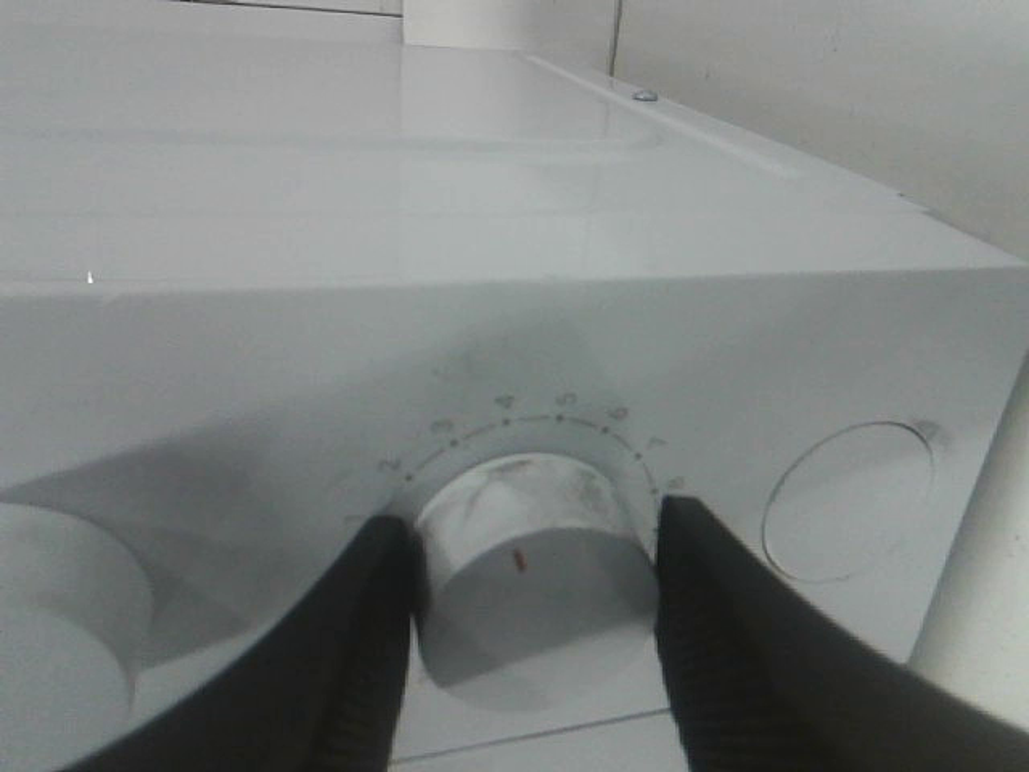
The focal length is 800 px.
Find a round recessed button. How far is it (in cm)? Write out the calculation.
Pixel: (848, 499)
Edges: (803, 582), (890, 423)
Size in pixels = √((890 - 803)² + (582 - 423)²) = 181 px
Real size ≈ 3.4 cm
Distance = focal length · real size / size in pixels = 800 · 3.4 / 181 = 15.0 cm
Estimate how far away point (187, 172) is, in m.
0.140
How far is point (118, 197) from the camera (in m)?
0.125
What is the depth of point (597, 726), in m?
0.155
